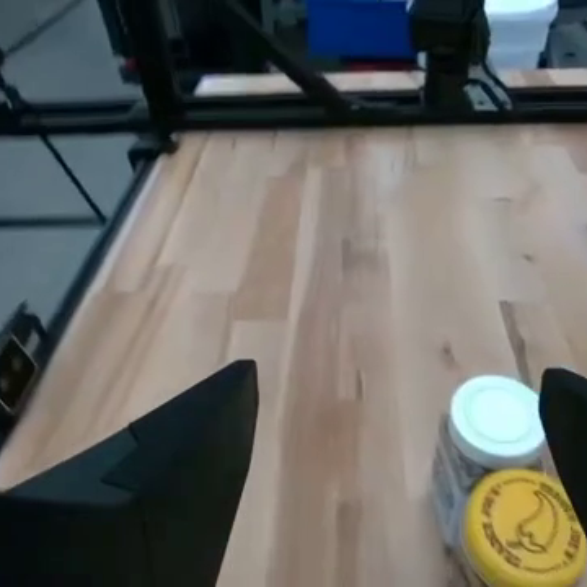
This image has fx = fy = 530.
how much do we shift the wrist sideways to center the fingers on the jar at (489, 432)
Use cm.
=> Right 5.1 cm
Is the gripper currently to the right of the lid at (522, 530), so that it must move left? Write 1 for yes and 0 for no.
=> 0
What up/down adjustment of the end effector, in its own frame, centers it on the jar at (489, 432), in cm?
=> Down 8.4 cm
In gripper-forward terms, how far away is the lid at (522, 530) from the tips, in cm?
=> 6.2 cm
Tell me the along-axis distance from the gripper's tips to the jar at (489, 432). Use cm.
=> 10.4 cm
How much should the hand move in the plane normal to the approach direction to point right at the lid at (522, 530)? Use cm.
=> Right 5.5 cm, down 9.9 cm
